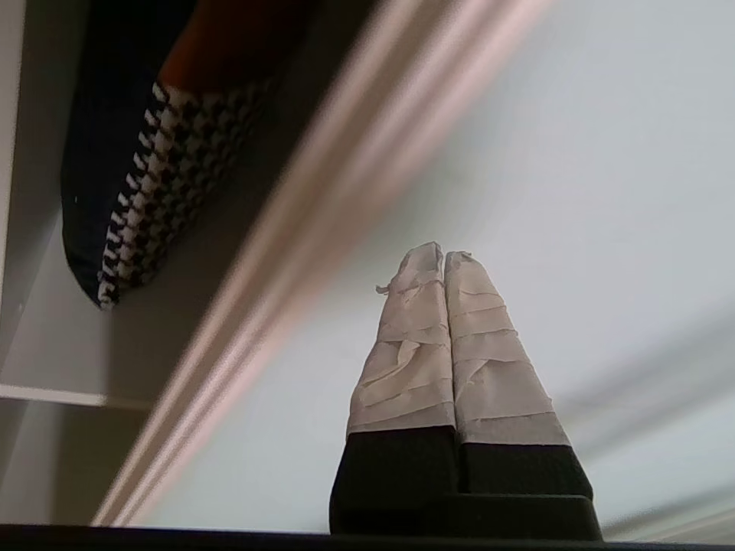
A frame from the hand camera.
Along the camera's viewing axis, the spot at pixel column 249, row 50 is 332mm out.
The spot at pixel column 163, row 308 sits 484mm from the camera.
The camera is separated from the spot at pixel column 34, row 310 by 422mm.
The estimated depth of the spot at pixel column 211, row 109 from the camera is 348mm.
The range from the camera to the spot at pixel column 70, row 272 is 454mm.
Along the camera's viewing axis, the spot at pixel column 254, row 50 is 334mm out.
